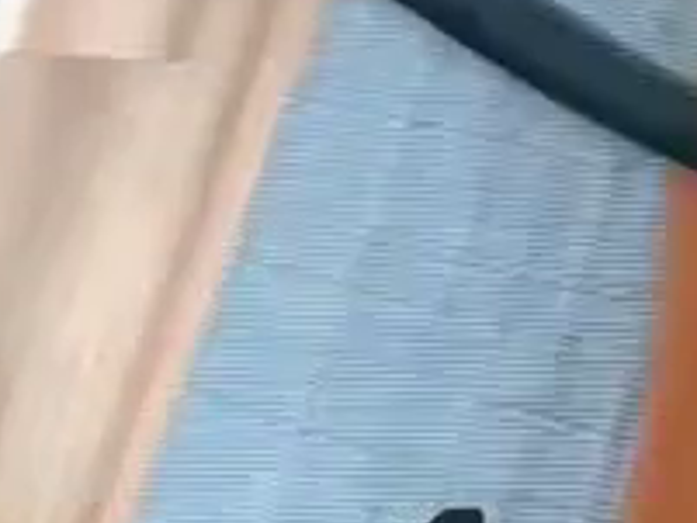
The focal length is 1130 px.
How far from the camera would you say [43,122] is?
230mm

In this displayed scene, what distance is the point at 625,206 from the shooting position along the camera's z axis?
0.174 m

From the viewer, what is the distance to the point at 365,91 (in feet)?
0.661

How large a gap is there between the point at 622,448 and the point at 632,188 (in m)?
0.042

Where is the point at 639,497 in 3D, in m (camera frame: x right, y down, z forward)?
(0.043, 0.035, 0.159)

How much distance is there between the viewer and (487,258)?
0.595 ft

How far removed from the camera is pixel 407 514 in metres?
0.173

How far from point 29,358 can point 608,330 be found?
0.352 ft

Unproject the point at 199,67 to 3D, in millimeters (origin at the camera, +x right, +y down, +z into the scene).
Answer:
(-27, -36, 218)

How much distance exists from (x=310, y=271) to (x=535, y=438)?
0.164 feet

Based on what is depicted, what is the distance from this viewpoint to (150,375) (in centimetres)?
20.1

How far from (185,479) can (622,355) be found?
0.076 meters

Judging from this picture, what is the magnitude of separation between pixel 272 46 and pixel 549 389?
0.085 metres

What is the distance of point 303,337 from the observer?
19.1 cm

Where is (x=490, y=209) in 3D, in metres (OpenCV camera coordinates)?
(0.024, -0.008, 0.184)

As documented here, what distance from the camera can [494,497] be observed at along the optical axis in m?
0.168

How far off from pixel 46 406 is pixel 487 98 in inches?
3.76

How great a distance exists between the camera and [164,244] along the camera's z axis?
0.209m

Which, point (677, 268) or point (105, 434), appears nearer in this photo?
point (677, 268)
